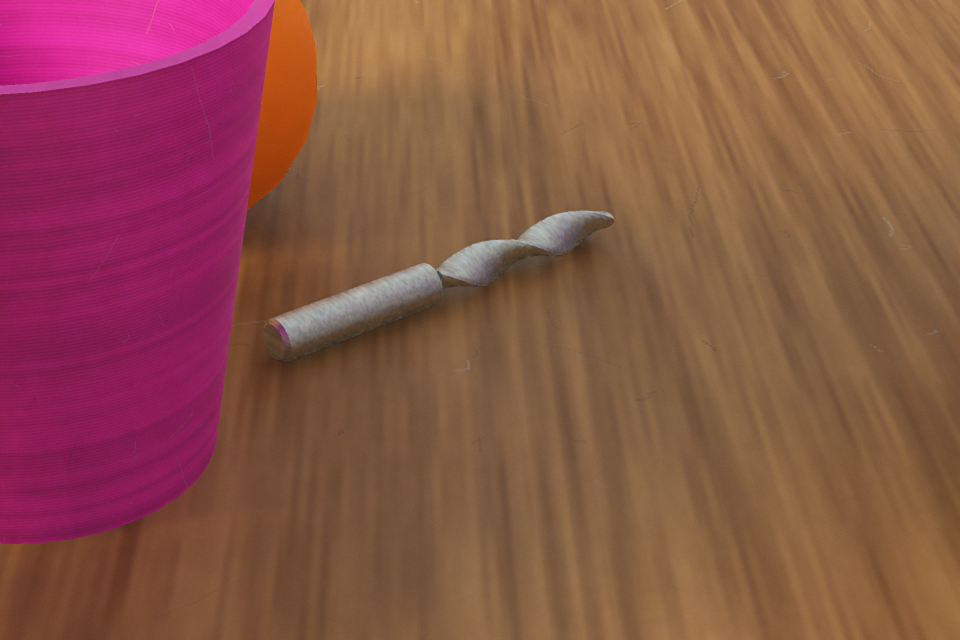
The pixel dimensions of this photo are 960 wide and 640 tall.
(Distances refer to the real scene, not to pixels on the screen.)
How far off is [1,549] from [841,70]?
0.27 metres

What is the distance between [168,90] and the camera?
0.24m

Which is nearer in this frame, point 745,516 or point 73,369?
point 73,369

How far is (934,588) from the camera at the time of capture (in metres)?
0.27

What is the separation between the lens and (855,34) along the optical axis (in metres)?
0.49

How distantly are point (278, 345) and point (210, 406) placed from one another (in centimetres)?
3.7

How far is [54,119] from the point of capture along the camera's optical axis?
234 millimetres

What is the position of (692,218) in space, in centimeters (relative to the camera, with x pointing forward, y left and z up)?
(38.5, -4.6, 2.2)

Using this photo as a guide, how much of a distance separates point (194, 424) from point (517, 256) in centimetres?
9.4

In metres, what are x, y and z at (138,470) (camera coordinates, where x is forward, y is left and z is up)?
(0.278, 0.053, -0.023)

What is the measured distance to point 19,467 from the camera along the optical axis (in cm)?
26.8

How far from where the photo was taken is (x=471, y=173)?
40.2 cm

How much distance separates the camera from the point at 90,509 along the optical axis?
0.28 meters

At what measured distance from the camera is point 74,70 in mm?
305

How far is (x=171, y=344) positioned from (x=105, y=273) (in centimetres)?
2.0

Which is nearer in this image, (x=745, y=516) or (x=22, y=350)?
(x=22, y=350)

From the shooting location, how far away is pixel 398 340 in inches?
13.22

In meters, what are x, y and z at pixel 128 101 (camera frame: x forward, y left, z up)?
(0.238, 0.047, 0.029)

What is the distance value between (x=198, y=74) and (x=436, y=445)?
8.7 centimetres

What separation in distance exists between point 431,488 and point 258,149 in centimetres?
8.8
